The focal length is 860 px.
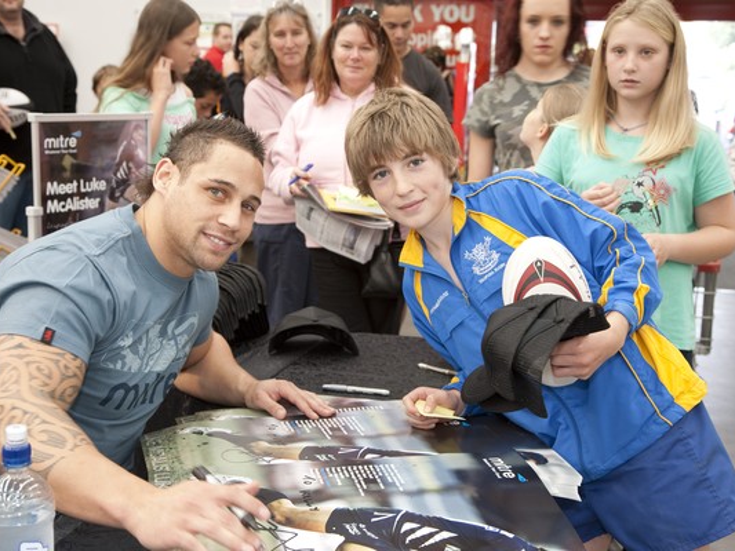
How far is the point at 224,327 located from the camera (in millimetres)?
1972

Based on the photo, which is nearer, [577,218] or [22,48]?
[577,218]

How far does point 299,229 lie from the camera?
293 centimetres

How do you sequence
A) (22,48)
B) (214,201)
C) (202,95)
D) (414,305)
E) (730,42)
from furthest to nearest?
(730,42)
(202,95)
(22,48)
(414,305)
(214,201)

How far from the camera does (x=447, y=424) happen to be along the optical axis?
144 centimetres

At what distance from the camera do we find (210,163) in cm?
137

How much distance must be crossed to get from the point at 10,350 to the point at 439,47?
248 inches

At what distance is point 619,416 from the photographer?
1380 mm

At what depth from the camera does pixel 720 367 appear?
4.75m

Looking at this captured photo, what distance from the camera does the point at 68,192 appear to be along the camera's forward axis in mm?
3139

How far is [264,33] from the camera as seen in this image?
3.29 meters

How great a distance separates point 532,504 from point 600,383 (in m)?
0.35

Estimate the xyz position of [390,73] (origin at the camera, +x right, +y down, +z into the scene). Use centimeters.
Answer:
(8, -71, 302)

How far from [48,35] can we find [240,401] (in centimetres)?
333

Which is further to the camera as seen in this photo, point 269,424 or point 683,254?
point 683,254

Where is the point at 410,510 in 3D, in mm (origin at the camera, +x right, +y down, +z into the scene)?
(54, 294, 1072)

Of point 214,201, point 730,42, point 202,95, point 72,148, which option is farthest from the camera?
point 730,42

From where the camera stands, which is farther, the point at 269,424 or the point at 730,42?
the point at 730,42

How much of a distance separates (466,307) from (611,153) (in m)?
0.65

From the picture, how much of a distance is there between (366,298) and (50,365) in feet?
6.00

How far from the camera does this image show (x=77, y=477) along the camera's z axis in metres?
1.01

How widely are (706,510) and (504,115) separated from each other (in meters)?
1.58

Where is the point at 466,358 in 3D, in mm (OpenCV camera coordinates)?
(178, 150, 1537)
